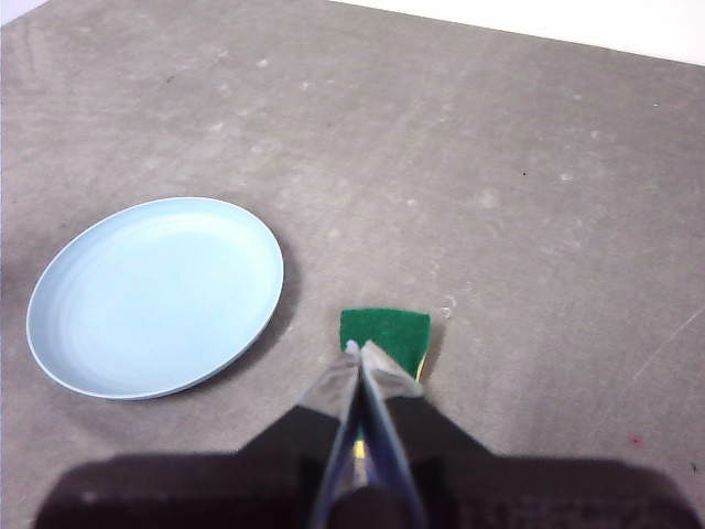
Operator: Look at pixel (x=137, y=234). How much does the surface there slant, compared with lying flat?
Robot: 22°.
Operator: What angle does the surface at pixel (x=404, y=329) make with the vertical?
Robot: 79°.
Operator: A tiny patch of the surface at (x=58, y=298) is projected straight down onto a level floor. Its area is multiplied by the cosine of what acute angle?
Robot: 23°.
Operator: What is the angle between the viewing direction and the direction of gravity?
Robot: 39°.
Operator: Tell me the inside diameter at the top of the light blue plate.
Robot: 19.1cm.
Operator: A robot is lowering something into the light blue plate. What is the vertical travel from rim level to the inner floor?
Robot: 1.6cm.
